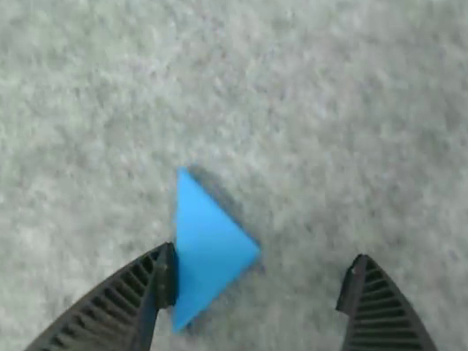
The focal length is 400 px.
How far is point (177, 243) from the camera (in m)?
0.119
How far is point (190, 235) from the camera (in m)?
0.118
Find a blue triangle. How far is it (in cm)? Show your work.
Position in the image: (211, 246)
Edges: (176, 248), (259, 250)
Size in the image = √((259 - 176)² + (250 - 248)²) = 83 px
True size ≈ 2.4 cm
Depth = focal length · true size / size in the image = 400 · 2.4 / 83 = 11.6 cm
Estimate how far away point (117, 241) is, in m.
0.121
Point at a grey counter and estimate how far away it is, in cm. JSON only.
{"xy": [48, 88], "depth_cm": 12.8}
